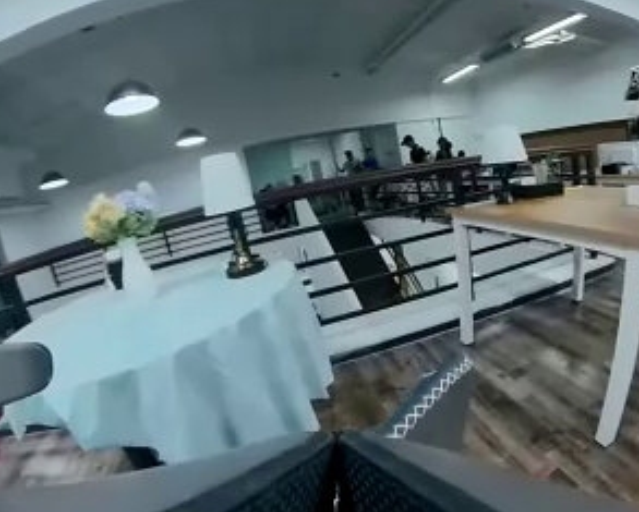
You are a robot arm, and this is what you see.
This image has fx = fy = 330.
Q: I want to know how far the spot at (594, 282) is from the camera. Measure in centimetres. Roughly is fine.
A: 195 centimetres
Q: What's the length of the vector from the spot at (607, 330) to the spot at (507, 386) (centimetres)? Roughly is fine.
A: 77 centimetres
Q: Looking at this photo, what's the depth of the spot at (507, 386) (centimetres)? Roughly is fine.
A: 127 centimetres
